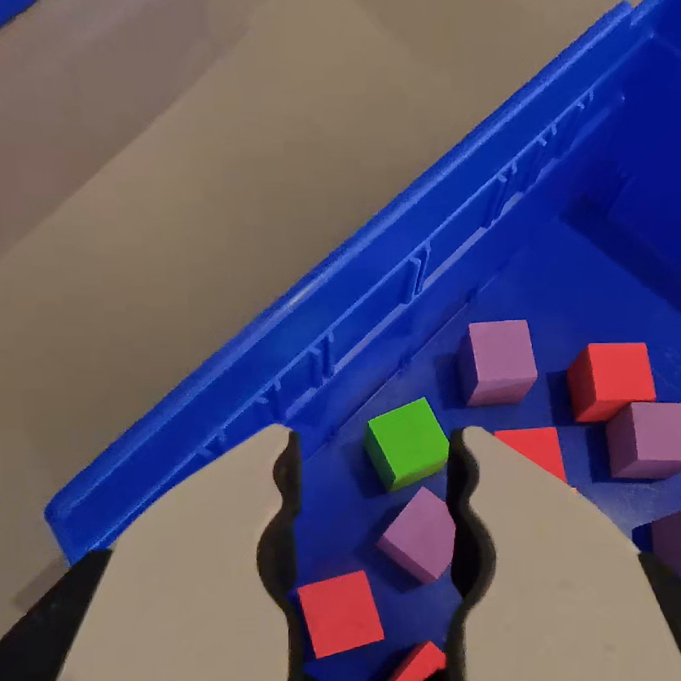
What's the range from the camera to the green block at (406,442), in inches? The depth is 9.7 inches.
What's the 3D distance the red cube at (340,613) to the purple cube at (418,536), in inches? 1.6 inches
distance from camera to the red cube at (340,613), in inches? Somewhere near 8.5 inches.
Estimate the camera's range to the purple cube at (418,536). Answer in inches. Somewhere near 9.0 inches.
